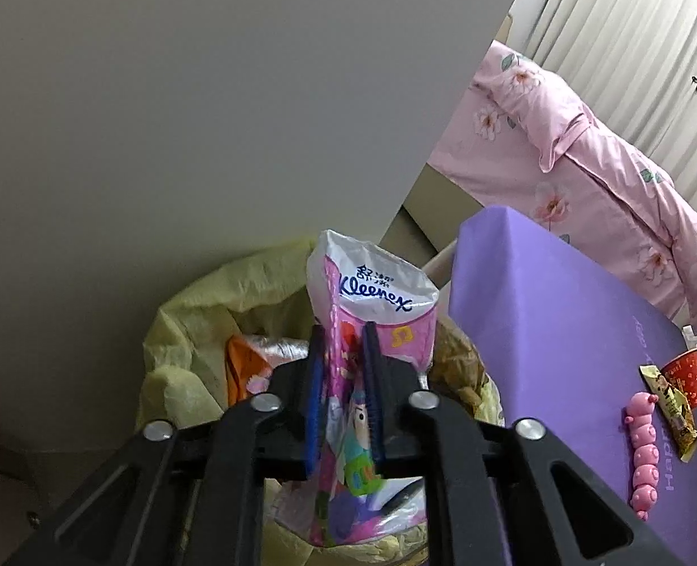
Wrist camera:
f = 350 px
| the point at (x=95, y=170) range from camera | 0.13 m. |
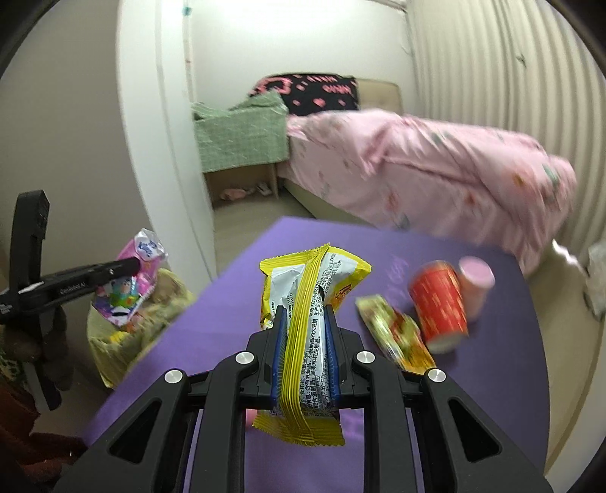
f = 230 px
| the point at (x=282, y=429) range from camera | 0.08 m. |
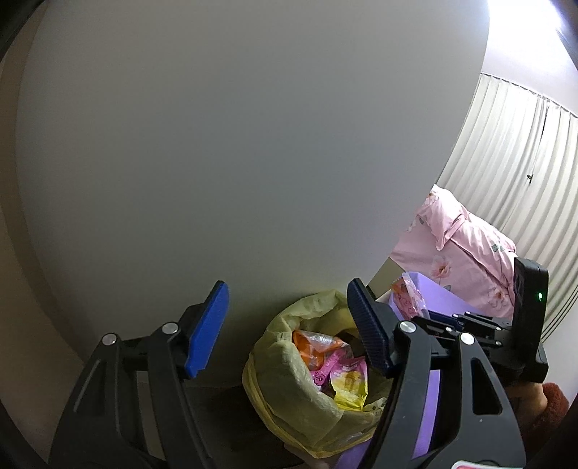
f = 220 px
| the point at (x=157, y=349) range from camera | 0.06 m. |
